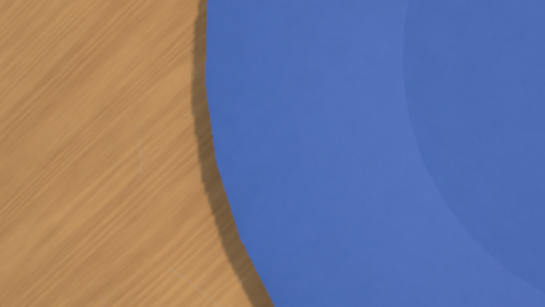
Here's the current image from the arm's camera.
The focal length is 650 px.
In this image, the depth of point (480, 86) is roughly 7.1 in.
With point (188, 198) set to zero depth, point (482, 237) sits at -1.3 in.
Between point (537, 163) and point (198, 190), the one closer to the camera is point (537, 163).
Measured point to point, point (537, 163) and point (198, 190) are 4.1 in apart.
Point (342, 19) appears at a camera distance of 7.4 in.
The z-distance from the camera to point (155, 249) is 8.4 in.
